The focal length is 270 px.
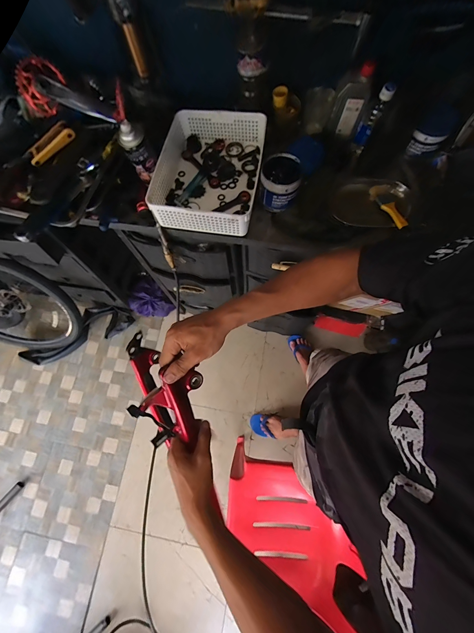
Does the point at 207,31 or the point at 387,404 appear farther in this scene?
the point at 207,31

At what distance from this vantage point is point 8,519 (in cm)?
131.0

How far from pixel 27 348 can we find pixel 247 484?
1.422 meters

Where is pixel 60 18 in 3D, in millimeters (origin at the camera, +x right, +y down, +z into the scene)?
(-422, -712, 636)

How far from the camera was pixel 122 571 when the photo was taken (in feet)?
4.034

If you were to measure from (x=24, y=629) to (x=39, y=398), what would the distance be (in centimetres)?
97.8

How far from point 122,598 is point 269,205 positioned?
1738 mm

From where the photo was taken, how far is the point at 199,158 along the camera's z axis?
74.8 centimetres

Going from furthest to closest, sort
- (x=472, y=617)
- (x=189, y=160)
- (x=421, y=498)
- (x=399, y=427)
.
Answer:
1. (x=189, y=160)
2. (x=399, y=427)
3. (x=421, y=498)
4. (x=472, y=617)

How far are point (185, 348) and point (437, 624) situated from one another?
1.132 ft

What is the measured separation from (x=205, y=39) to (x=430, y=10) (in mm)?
457

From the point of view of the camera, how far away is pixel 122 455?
136.9cm

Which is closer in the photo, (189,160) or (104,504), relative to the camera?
(189,160)

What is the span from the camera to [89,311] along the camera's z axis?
5.096ft

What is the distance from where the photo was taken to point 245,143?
0.756m

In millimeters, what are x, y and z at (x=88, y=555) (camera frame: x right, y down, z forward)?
(-698, 1121, 1250)

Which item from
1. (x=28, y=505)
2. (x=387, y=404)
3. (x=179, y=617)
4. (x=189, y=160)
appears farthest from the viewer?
(x=28, y=505)

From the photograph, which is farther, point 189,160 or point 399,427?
point 189,160

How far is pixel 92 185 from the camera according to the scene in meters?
0.672

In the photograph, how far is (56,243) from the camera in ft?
3.150

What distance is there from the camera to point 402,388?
266mm

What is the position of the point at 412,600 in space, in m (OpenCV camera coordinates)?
(0.132, 0.215, 0.201)

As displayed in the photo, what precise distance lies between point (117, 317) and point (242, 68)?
1287 millimetres
